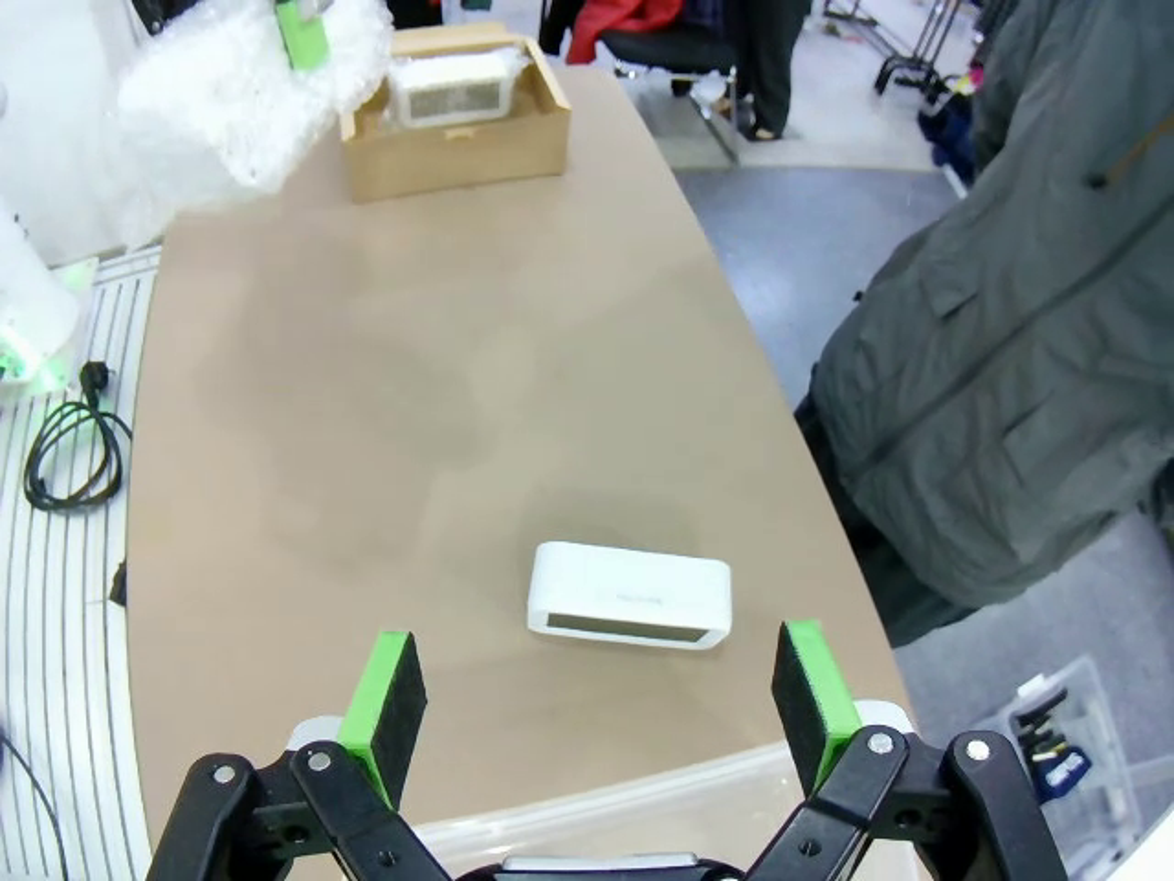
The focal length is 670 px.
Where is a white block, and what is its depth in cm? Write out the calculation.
Pixel: (630, 595)
Edge pixels: (531, 585), (731, 608)
Size in the image = √((731 - 531)² + (608 - 585)²) = 201 px
Actual size ≈ 13.3 cm
Depth = focal length · actual size / size in the image = 670 · 13.3 / 201 = 44.3 cm
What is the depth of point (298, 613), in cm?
46.2
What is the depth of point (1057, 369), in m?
0.426
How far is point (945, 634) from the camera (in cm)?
145.7
